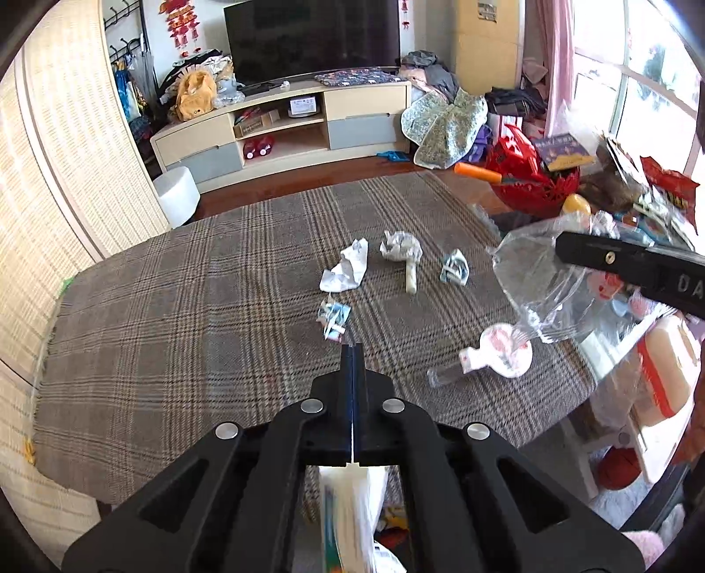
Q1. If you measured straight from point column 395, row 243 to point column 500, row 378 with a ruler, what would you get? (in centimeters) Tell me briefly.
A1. Somewhere around 21.9 centimeters.

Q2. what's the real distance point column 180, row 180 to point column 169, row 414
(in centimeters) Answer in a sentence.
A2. I'd say 121.5 centimeters.

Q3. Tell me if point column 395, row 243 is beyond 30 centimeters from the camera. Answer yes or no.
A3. yes

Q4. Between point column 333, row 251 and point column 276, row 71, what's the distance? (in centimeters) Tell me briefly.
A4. Roughly 158.7 centimeters.

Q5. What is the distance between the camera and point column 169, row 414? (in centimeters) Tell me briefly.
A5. About 24.7 centimeters.

